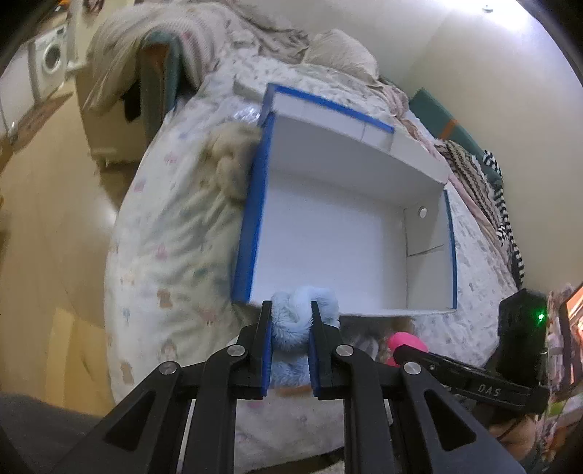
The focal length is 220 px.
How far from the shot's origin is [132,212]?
281 mm

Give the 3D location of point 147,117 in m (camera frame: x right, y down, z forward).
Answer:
(-0.349, -0.323, 0.403)

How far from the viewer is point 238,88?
48.4cm

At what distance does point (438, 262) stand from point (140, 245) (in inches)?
19.02

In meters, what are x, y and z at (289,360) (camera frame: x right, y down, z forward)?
(0.000, 0.059, 0.107)

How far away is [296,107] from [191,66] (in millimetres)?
273

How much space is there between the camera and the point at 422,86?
1171 mm

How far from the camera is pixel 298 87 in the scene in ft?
2.16

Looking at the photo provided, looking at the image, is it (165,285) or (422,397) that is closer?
(422,397)

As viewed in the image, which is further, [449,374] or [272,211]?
[272,211]

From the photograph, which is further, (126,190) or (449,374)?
(126,190)

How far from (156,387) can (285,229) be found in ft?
0.99

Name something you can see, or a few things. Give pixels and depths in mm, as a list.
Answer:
- patterned bedspread (171, 237): 290 mm
- fluffy light-blue soft toy (297, 321): 106 mm
- beige plush (233, 164): 315 mm

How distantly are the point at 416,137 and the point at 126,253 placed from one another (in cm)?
123.1

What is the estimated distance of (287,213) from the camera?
34.9 cm

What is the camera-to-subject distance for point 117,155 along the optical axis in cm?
69.3

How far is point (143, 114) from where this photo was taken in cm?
39.8

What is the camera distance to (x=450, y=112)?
101.4 centimetres
